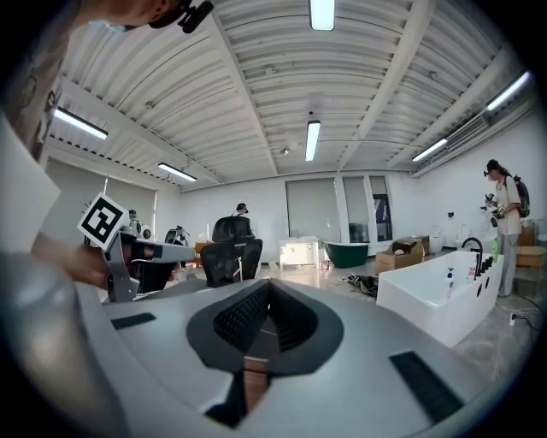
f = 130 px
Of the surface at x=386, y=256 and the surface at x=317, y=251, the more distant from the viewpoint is the surface at x=317, y=251.
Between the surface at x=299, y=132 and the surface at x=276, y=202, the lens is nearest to the surface at x=299, y=132.
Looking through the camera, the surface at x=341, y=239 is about 352 cm away.
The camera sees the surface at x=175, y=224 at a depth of 420 cm.
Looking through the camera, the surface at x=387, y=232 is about 343 cm away.
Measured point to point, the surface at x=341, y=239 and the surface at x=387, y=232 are 176 cm apart.
